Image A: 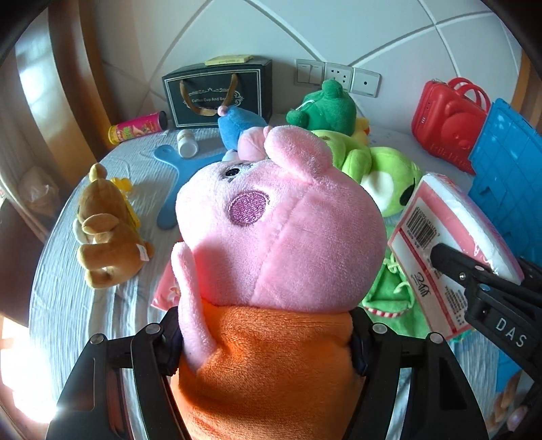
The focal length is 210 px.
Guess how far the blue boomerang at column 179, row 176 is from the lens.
~388mm
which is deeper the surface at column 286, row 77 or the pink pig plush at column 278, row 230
The surface at column 286, row 77
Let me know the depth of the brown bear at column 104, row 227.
~214mm
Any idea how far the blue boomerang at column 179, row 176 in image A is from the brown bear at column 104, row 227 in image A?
~207mm
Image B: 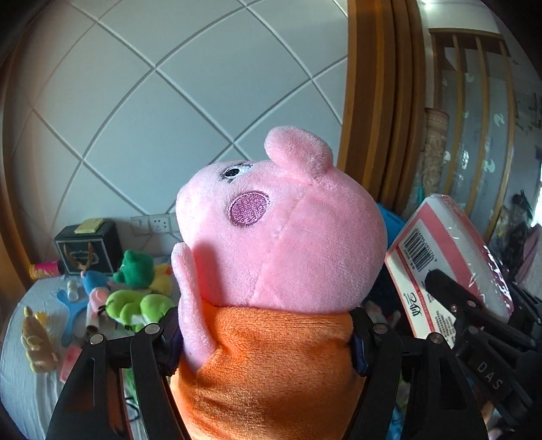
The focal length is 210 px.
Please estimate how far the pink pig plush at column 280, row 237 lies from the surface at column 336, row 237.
~21mm
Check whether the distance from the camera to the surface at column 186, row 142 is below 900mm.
Yes
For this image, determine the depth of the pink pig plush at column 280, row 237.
~78mm
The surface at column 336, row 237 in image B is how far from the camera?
~76mm
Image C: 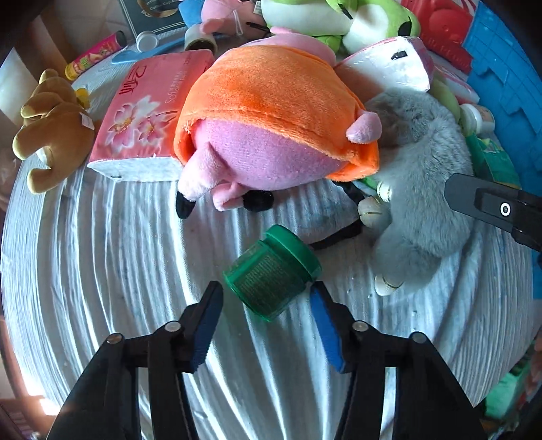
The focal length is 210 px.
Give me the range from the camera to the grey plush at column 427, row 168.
~85mm
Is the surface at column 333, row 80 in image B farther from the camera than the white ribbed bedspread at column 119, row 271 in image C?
Yes
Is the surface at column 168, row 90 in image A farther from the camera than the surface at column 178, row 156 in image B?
No
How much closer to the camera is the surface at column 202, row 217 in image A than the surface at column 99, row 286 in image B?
381mm
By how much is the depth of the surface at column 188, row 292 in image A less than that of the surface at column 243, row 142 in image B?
647mm
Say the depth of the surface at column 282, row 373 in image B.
~60mm
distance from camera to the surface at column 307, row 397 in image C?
~111mm
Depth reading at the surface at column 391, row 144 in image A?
~491mm
